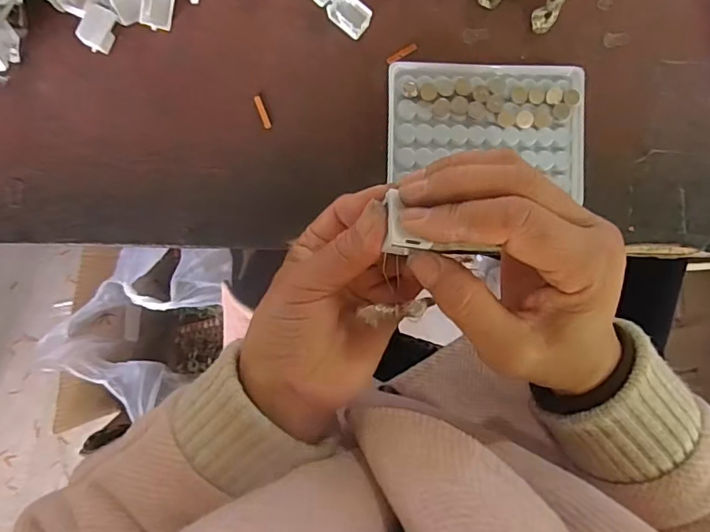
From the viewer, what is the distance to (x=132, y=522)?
275 mm

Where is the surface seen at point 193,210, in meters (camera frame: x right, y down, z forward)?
(-0.106, -0.038, 0.346)

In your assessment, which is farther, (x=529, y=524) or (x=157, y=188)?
(x=157, y=188)

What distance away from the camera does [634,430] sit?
24.6cm

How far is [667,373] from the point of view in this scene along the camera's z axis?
0.259 metres

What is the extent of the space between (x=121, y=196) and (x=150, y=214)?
0.022 meters

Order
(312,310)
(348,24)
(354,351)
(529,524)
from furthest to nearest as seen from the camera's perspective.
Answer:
(348,24) > (354,351) > (312,310) > (529,524)

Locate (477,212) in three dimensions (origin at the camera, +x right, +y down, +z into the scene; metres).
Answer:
(0.049, -0.021, 0.199)

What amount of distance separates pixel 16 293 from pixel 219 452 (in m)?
0.995

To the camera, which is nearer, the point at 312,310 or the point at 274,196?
the point at 312,310

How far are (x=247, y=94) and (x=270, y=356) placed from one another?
18.0 cm

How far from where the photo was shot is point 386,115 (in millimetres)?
332

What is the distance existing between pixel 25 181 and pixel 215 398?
20.3 cm

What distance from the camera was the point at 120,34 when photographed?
0.335 m

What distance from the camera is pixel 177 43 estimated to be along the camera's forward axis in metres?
0.337

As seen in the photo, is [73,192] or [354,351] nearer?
[354,351]

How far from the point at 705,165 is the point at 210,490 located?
367 millimetres

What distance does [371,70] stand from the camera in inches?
13.13

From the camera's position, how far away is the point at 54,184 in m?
0.345

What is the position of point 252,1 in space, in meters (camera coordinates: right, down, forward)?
(-0.067, -0.177, 0.339)

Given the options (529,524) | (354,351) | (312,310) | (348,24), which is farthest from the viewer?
(348,24)

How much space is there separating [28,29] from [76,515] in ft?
0.950

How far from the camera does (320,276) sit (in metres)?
0.233
